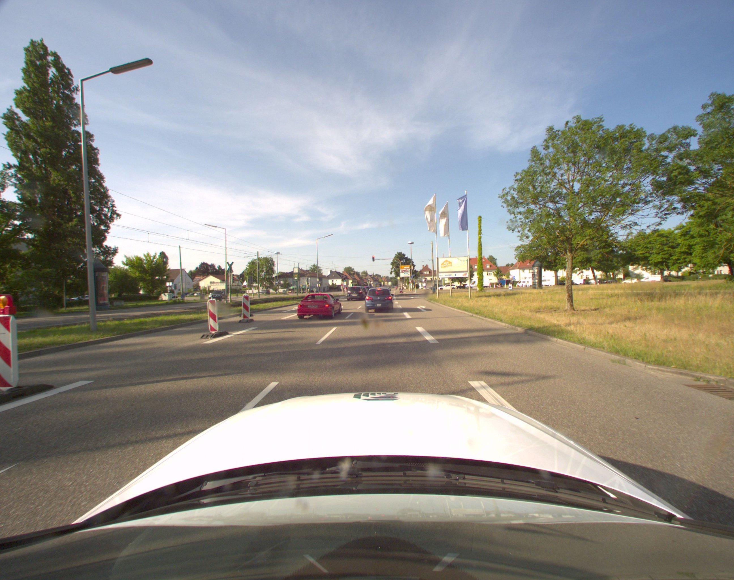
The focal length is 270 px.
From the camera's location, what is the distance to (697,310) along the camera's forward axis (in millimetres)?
10989

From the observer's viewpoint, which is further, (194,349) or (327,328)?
(327,328)

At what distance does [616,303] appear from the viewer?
663 inches

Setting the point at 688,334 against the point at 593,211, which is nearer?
the point at 688,334

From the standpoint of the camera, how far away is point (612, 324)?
9.66m

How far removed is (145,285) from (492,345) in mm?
74274

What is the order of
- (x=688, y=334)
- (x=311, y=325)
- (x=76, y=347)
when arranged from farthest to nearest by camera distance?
1. (x=311, y=325)
2. (x=76, y=347)
3. (x=688, y=334)

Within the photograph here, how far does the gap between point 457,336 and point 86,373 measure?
8536mm

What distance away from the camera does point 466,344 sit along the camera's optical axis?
7.22 meters

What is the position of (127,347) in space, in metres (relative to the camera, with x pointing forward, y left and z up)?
(7.23, 6.44, -1.55)

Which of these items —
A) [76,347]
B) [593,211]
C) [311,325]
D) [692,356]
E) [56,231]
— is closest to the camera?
[692,356]

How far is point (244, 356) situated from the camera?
6142mm

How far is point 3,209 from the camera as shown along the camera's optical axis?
1048 inches

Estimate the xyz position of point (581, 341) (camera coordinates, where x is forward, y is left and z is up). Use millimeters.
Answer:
(6966, -5316, -1320)

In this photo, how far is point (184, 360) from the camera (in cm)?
586

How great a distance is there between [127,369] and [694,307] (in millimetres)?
18133

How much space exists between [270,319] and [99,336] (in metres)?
6.11

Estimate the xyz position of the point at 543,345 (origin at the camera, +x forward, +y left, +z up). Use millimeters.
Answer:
(6996, -4369, -1436)

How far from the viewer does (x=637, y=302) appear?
13852 mm

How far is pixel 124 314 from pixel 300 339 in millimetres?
21802

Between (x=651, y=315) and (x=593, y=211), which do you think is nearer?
(x=651, y=315)

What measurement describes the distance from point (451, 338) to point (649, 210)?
9.91 m

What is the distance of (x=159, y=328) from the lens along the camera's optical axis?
398 inches
